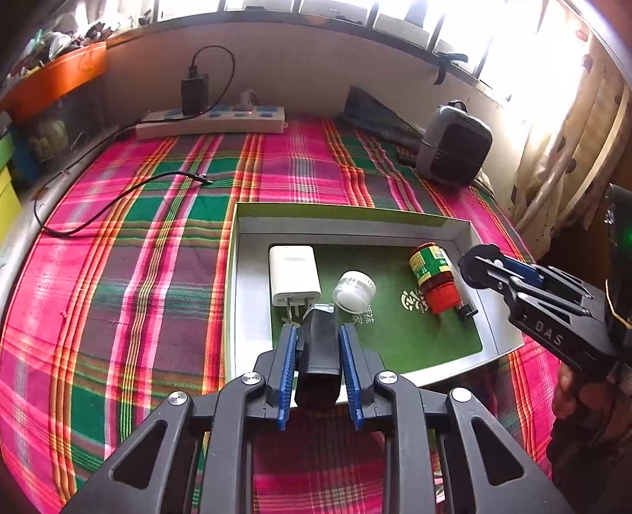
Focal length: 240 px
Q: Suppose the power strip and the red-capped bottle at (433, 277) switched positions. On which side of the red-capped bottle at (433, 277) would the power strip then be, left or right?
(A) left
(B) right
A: B
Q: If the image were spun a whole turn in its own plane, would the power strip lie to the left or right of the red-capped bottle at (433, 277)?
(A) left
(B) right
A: A
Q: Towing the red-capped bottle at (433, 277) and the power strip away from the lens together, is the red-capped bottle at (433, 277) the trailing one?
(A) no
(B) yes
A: B
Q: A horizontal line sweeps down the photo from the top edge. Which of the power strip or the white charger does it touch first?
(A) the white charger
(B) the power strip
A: B
